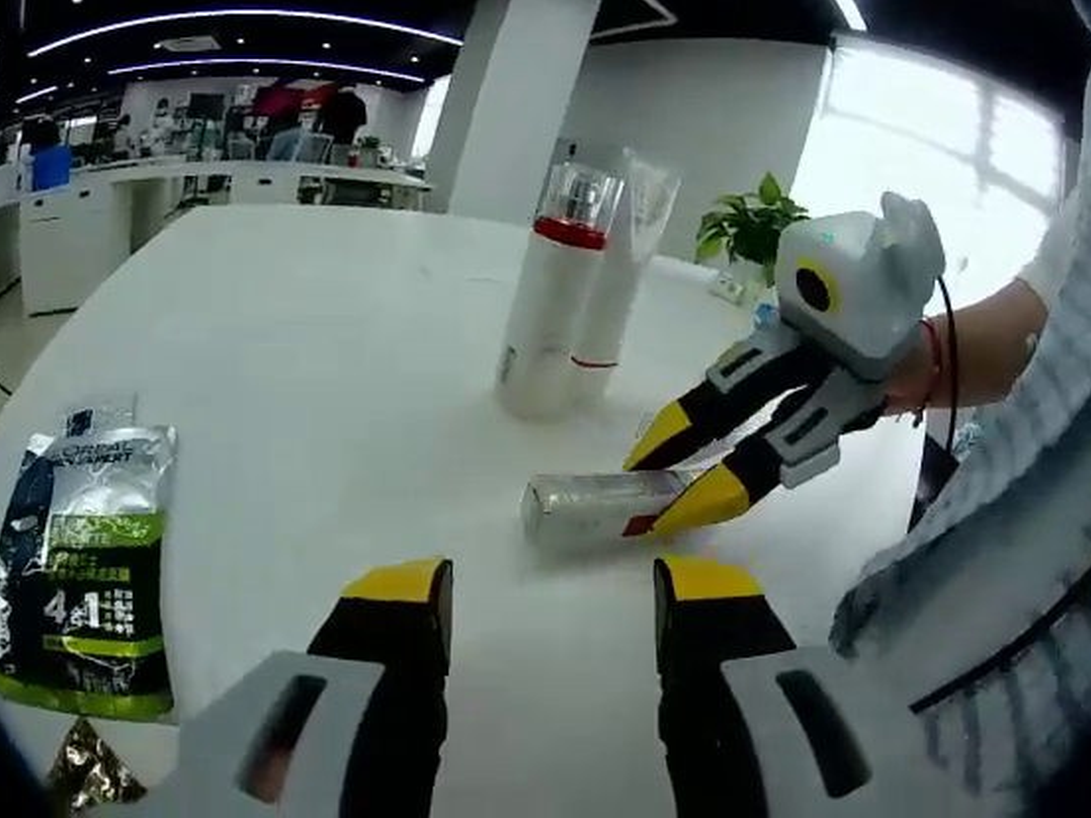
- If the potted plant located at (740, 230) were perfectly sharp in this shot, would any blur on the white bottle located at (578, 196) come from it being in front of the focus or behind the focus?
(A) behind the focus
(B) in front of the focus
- (B)
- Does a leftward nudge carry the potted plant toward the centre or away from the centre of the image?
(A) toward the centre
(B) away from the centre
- (A)
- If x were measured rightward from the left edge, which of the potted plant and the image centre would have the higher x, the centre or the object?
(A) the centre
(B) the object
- (B)
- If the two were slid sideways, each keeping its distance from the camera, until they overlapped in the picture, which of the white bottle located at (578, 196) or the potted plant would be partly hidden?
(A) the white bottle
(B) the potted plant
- (B)
